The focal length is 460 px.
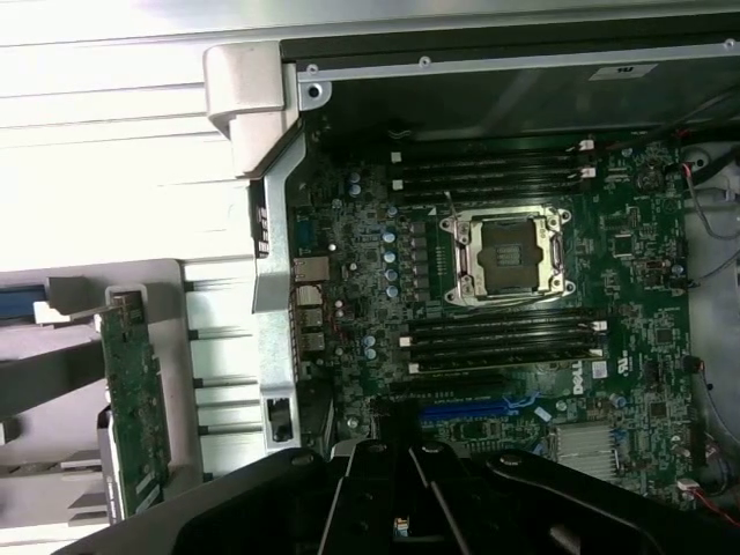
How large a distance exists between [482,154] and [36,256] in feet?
1.204

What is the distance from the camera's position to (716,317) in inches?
14.24

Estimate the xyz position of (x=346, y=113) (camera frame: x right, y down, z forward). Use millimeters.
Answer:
(-13, -98, 263)

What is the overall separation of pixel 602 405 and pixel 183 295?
1.136ft

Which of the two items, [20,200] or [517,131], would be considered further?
[20,200]

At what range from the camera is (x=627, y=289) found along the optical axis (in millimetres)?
354

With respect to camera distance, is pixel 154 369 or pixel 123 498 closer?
pixel 123 498

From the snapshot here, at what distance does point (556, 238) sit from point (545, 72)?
159mm

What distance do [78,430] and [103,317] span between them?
145 millimetres

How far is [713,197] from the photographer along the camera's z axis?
0.368 meters

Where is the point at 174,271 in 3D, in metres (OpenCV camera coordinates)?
(-0.156, -0.010, 0.364)

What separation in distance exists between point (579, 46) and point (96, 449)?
0.430 m

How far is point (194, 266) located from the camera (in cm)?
36.8

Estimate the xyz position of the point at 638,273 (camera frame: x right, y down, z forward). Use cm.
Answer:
(21.2, -0.8, 35.4)

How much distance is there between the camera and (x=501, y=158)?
1.139 ft

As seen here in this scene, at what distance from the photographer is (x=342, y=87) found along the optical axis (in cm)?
20.9

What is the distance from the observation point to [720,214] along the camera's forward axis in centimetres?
36.5

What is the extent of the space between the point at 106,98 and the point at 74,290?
0.510 feet

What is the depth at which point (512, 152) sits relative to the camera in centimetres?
34.7

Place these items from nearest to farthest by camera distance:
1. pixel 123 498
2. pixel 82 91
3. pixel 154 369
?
pixel 123 498 < pixel 154 369 < pixel 82 91

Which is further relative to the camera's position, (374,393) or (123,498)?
(374,393)

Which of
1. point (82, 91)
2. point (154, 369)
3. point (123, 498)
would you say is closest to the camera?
point (123, 498)

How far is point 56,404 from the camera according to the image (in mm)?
365
